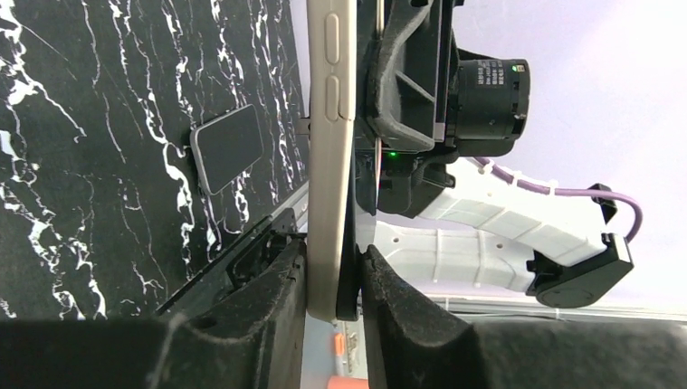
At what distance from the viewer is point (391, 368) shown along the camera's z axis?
0.217 ft

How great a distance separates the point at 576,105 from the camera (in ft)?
2.115

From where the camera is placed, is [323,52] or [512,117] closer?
[323,52]

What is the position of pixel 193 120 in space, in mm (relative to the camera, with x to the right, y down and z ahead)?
(-153, -75, 397)

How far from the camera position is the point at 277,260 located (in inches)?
4.75

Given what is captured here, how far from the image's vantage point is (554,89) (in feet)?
2.108

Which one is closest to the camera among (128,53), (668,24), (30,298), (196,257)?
(30,298)

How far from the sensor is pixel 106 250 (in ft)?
0.945

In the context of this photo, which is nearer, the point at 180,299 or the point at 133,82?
the point at 133,82

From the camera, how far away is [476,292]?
78.4cm

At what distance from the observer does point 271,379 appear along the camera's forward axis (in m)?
0.071

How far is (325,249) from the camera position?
0.122m

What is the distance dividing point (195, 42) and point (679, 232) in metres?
0.830

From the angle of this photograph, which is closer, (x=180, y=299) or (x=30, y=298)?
(x=30, y=298)

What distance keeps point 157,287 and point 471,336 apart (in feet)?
1.166

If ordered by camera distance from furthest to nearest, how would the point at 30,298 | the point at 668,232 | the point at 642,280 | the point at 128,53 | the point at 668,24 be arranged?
the point at 642,280
the point at 668,232
the point at 668,24
the point at 128,53
the point at 30,298

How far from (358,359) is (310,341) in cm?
30.1

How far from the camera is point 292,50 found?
2.171 ft

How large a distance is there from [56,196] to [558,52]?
68.4 cm

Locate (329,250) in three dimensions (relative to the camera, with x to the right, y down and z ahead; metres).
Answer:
(-0.005, 0.017, 0.122)

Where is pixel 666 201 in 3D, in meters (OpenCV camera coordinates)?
(0.557, 0.012, 0.672)

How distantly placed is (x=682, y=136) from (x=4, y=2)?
84.8 cm

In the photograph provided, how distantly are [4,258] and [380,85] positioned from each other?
23.9 centimetres
